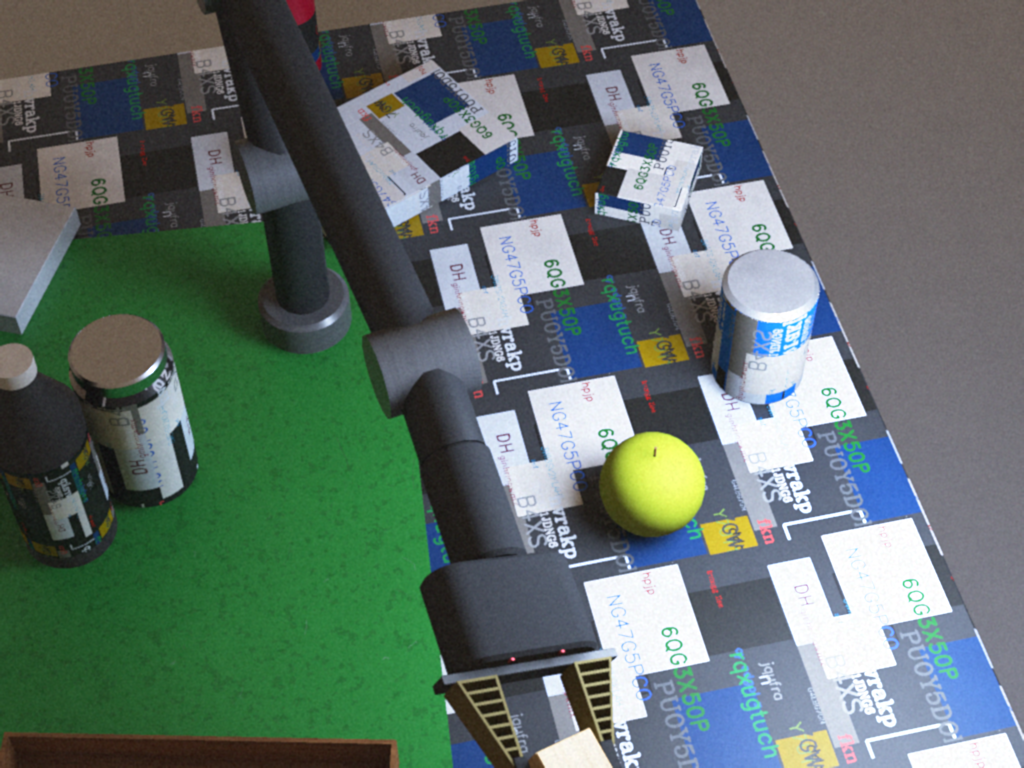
camera range to the box at (648, 180): 1.54 meters
depth of the spot at pixel (589, 594): 1.31 meters
the spot at pixel (157, 410) → the box at (648, 180) length: 0.50 meters
camera-to-jar at (133, 409) distance: 1.26 meters
distance from the jar at (133, 409) to the can at (764, 326): 0.47 meters
